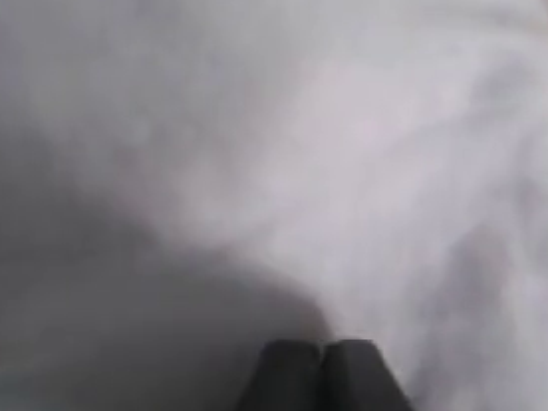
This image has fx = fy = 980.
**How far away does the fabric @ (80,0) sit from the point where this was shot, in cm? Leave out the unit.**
11.5

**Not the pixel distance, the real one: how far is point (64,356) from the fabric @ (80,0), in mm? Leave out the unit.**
43

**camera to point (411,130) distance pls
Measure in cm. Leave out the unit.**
12.7

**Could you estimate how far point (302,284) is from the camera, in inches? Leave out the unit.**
5.0

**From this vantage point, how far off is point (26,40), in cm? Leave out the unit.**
11.5

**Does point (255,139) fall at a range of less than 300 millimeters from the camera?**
yes

